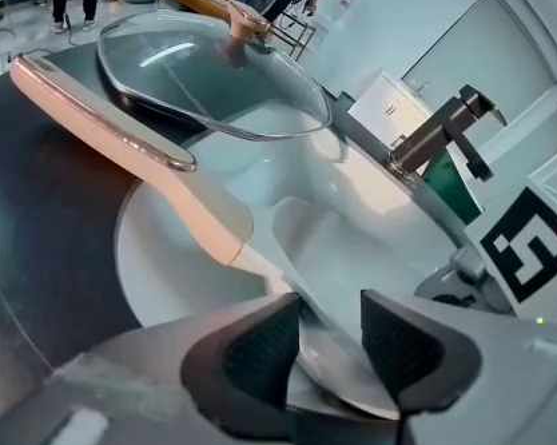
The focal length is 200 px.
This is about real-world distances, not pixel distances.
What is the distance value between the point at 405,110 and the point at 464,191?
1.047 metres

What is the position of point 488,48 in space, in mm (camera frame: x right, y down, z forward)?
(2187, -1815, 912)

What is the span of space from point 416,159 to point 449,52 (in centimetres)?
250.3

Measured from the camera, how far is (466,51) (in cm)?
107.7

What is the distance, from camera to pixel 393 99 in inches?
59.90

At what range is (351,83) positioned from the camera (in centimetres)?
190.8

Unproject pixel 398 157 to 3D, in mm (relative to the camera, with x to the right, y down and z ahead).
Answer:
(196, -105, 281)

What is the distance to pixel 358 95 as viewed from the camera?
198.3 cm

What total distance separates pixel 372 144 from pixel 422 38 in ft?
7.854

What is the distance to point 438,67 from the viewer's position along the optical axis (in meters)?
1.365

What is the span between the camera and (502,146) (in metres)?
1.400

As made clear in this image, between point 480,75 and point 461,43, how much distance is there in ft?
1.449

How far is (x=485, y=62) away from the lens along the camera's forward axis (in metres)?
1.027

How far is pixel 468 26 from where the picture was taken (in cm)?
88.0

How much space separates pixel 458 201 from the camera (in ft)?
5.113

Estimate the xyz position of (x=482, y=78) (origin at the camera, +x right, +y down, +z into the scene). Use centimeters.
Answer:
(224.5, -156.6, 115.9)

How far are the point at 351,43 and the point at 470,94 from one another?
91.63 inches
